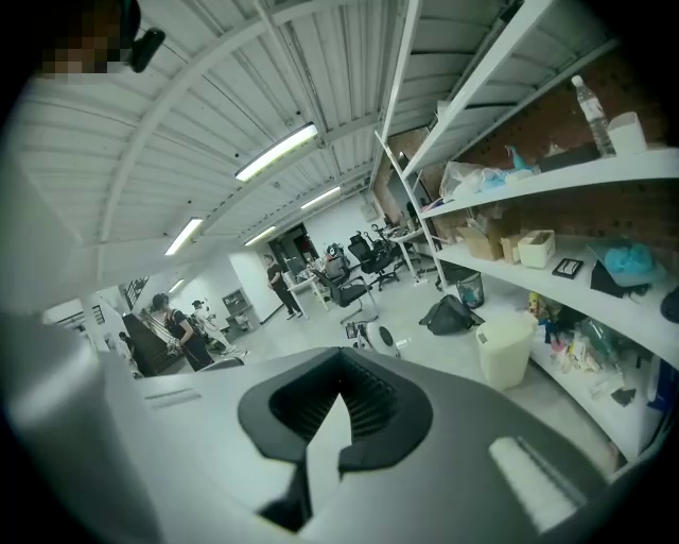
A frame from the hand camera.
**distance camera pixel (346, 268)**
I'd estimate 3184 mm.

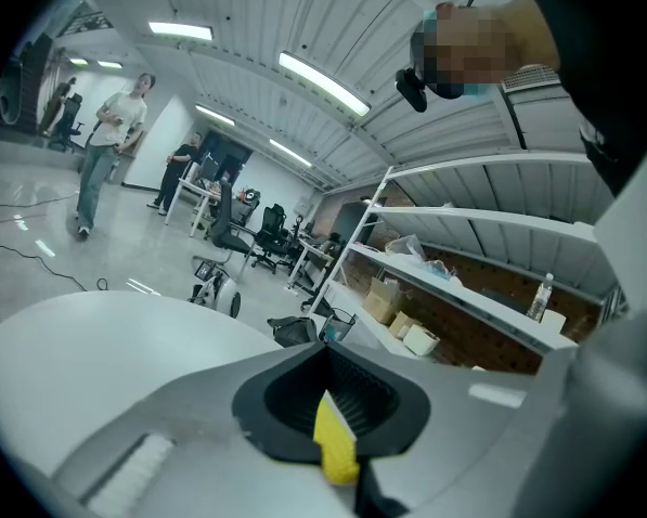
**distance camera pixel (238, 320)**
I'd estimate 1164 mm.

